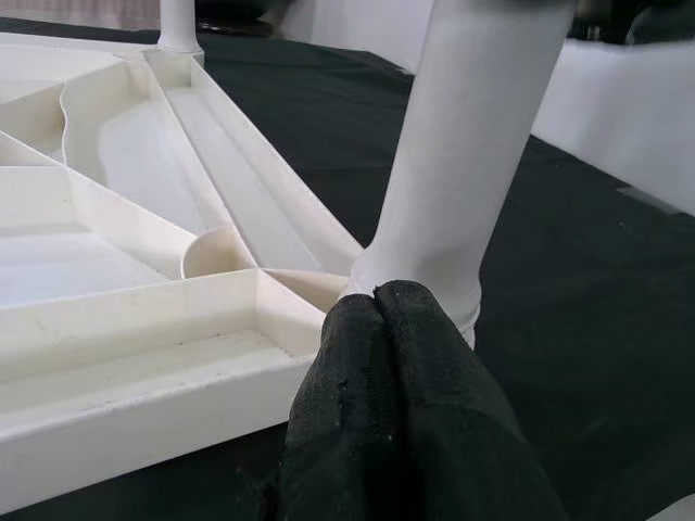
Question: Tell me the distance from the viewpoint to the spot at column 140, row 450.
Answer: The camera is 13.6 cm from the spot at column 140, row 450.

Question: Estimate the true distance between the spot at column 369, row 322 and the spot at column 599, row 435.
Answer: Close to 18.3 cm.

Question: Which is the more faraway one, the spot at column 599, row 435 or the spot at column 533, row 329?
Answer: That's the spot at column 533, row 329.

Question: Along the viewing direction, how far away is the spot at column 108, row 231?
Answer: About 23.0 cm.

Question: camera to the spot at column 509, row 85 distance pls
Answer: Looks like 11.8 cm.

